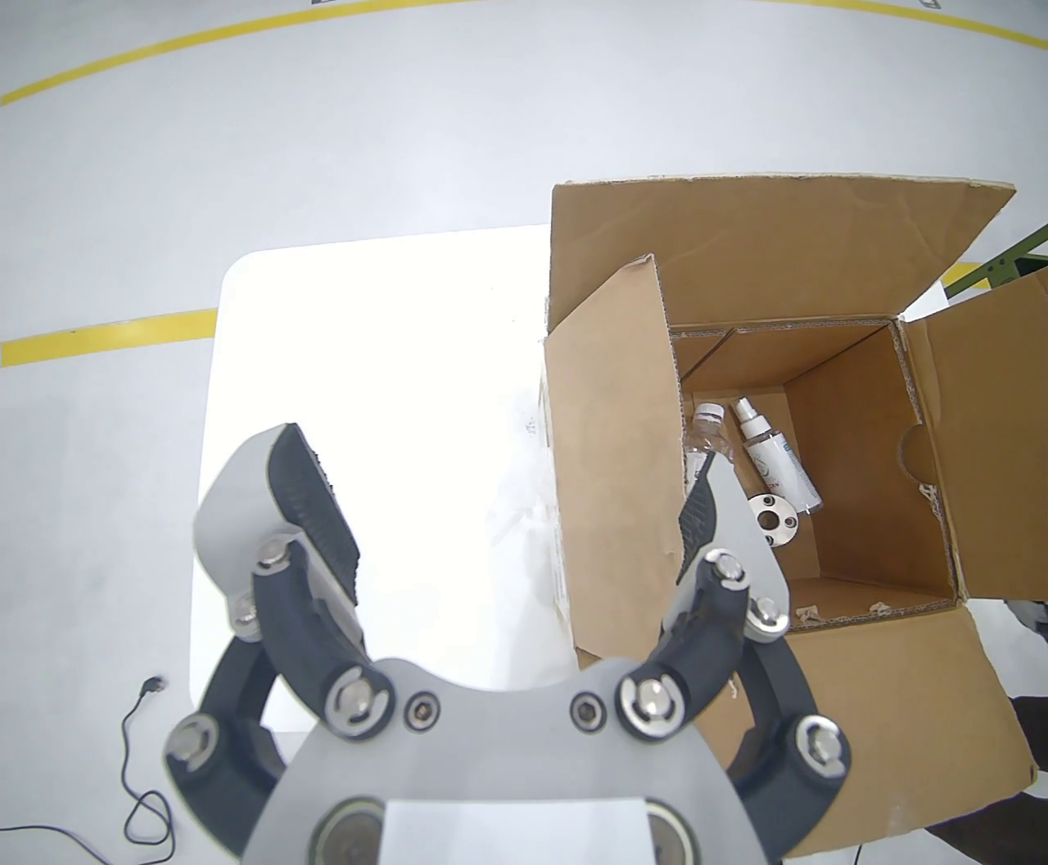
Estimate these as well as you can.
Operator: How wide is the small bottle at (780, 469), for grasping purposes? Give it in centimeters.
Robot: Close to 4.1 centimeters.
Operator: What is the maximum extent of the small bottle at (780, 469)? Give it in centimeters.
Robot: around 13.8 centimeters
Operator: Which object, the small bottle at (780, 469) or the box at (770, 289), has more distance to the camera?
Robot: It would be the small bottle.
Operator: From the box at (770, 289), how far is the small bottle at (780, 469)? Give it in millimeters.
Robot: Roughly 215 millimeters in a straight line.
